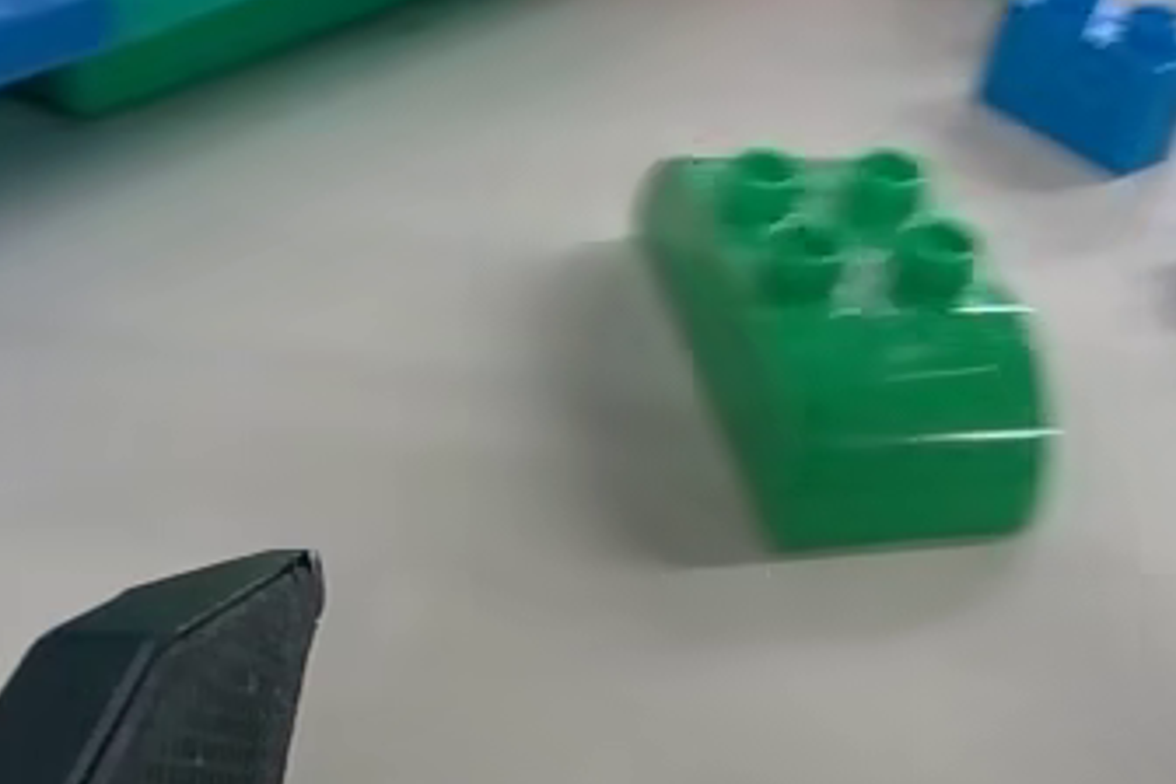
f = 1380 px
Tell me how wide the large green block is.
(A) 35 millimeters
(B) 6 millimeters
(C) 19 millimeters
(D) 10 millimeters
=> A
